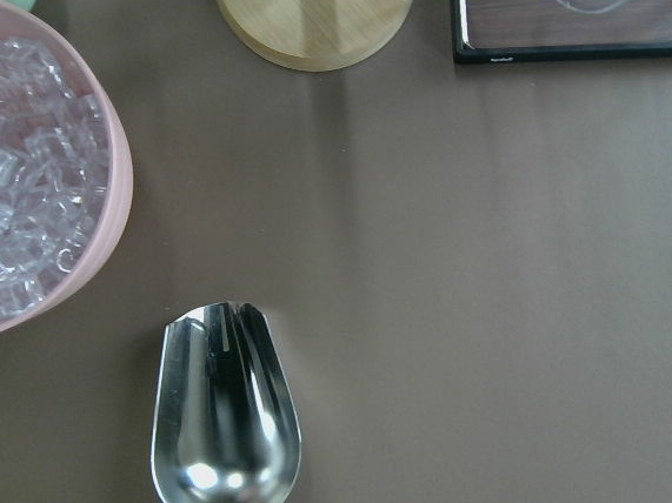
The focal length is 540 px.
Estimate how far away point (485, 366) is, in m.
0.39
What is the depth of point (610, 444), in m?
0.39
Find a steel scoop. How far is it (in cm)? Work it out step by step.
Position in the image: (224, 435)
Edge pixels: (153, 424), (298, 424)
Apparent size = 298 - 153 = 145 px
True size ≈ 9.5 cm
Depth = focal length × true size / apparent size = 540 × 9.5 / 145 = 35.4 cm
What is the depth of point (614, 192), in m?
0.40
